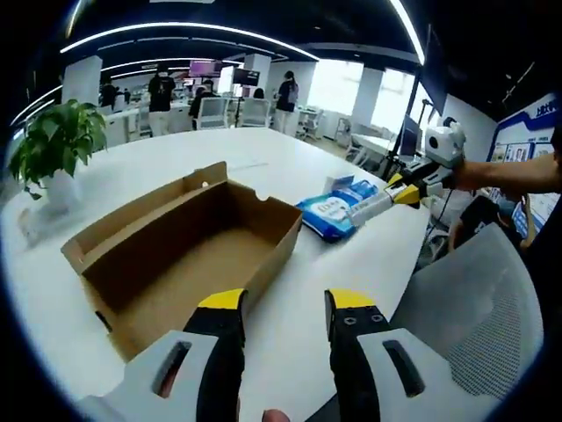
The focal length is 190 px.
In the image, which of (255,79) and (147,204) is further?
(255,79)

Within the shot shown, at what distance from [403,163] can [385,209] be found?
0.672 m

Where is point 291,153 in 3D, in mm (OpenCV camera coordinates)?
(14, -251, 808)

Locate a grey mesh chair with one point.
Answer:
(479, 300)

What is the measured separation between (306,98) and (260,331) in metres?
6.124

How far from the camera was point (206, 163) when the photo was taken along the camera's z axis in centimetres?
57.8

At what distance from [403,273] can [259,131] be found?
1093 mm

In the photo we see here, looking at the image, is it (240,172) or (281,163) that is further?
(281,163)

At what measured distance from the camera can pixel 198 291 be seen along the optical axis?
0.221m

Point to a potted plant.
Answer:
(51,151)

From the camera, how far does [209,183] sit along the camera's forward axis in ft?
1.160

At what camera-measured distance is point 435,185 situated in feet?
0.787

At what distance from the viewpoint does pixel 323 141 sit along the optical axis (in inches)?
181.39

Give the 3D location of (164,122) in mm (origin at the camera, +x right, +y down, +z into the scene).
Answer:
(-1798, -1261, 2046)

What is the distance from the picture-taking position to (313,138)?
458.2 centimetres

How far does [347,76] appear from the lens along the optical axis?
413.2 centimetres

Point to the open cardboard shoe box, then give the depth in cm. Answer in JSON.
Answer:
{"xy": [189, 251], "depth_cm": 27.5}

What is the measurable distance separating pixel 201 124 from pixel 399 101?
14.847 ft

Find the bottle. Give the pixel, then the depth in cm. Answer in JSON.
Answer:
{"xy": [369, 207], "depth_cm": 28.8}

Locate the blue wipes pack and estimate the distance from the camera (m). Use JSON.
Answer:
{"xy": [329, 216], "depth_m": 0.382}

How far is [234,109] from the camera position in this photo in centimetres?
330.7

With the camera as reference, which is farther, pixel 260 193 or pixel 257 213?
pixel 260 193
